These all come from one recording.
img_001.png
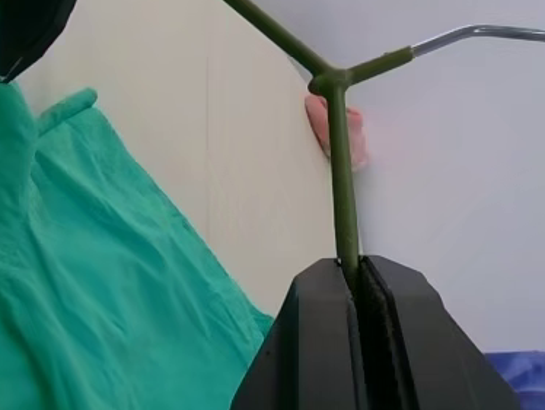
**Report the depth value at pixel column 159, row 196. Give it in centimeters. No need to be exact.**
40 cm.

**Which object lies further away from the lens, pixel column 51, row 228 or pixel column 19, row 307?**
Pixel column 51, row 228.

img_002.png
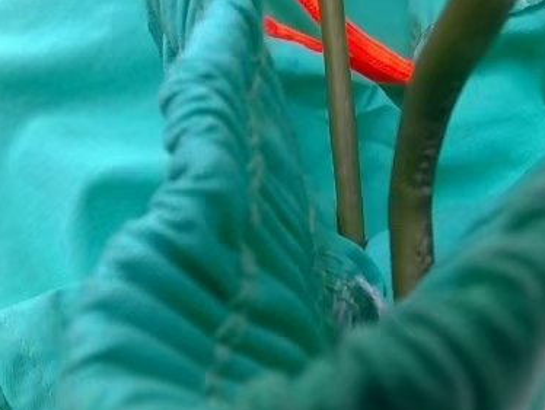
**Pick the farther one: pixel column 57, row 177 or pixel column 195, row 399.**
Pixel column 57, row 177.

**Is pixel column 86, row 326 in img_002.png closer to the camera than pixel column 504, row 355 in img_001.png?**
Yes.

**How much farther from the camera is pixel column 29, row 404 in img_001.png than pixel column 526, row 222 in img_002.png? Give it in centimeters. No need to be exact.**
17 cm.

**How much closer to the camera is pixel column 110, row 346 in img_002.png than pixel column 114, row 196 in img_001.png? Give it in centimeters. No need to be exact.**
29 cm.

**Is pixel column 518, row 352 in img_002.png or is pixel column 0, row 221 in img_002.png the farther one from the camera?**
Pixel column 0, row 221 in img_002.png.

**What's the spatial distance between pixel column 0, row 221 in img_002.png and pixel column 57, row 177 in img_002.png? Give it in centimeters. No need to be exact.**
2 cm.

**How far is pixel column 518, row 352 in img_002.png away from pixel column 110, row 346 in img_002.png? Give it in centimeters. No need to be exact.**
5 cm.

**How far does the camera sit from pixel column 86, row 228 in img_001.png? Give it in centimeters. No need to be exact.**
33 cm.

